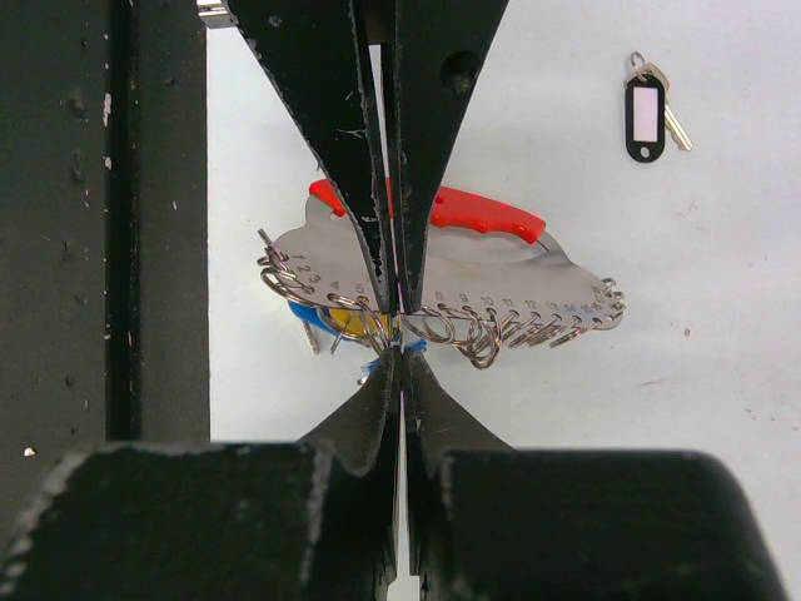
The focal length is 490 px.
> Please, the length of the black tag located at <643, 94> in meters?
0.048 metres
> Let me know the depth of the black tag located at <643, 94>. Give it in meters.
0.264 metres
